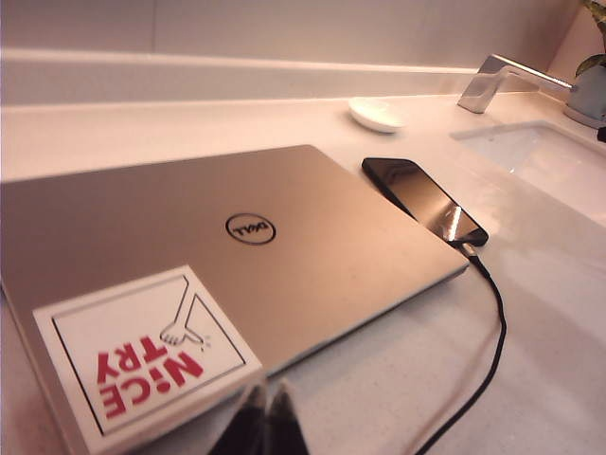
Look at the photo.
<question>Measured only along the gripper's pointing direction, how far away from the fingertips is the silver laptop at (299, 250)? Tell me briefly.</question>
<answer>About 21.7 centimeters along the axis.</answer>
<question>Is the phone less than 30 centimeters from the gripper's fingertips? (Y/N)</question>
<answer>N</answer>
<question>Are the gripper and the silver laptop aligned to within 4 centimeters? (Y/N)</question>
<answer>N</answer>
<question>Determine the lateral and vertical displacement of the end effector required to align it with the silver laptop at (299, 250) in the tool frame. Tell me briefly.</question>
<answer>It's 0.2 centimeters left and 9.6 centimeters down.</answer>
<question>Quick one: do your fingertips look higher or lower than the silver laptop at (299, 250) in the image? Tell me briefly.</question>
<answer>The fingertips are lower in the image.</answer>
